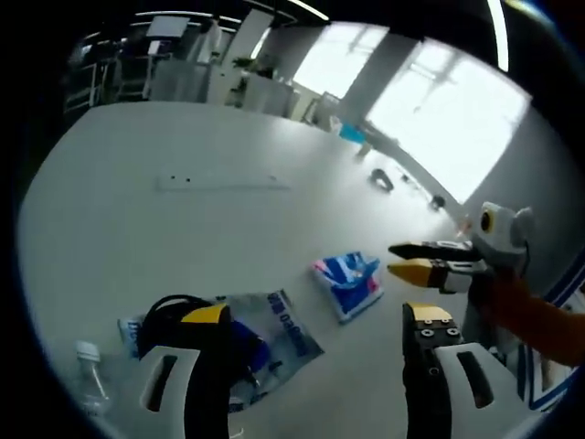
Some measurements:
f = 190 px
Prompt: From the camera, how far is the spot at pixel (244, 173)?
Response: 41.3 centimetres.

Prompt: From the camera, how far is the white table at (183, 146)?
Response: 37.2 centimetres.

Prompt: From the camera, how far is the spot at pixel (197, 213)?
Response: 27.8 centimetres.

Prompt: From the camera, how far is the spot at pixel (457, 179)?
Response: 170.1 centimetres.

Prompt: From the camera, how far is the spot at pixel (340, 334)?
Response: 25.1 centimetres.

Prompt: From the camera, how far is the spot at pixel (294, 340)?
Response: 20.2 centimetres.

